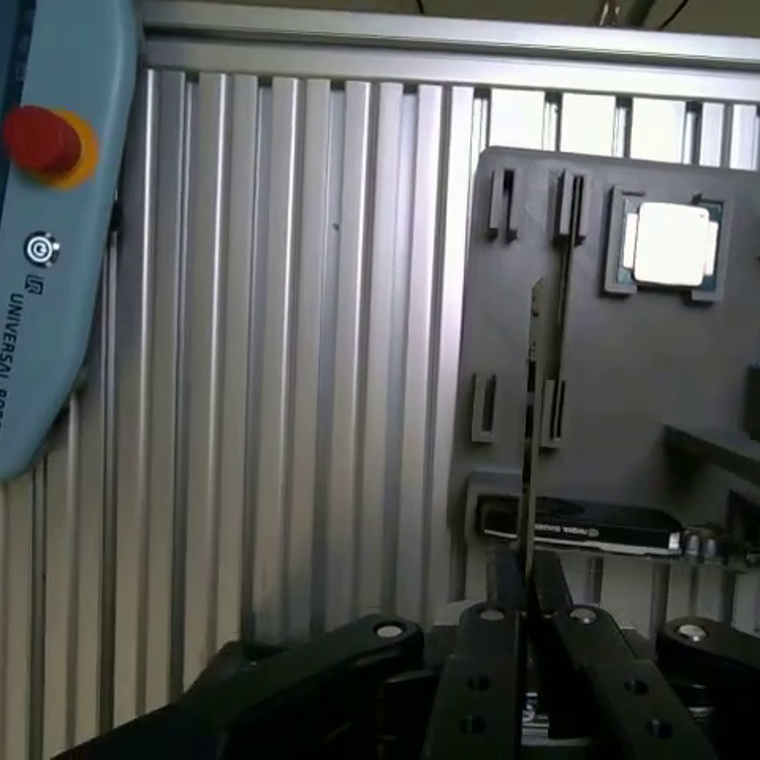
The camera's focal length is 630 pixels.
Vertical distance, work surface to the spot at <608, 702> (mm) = 276
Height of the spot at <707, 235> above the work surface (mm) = 25
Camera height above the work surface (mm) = 353
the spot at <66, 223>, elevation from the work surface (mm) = 41
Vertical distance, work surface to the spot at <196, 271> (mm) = 0
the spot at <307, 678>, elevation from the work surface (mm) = 266
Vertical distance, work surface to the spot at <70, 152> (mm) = 50
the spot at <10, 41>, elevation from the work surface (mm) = 42
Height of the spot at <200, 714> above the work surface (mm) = 276
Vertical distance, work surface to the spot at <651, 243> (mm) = 25
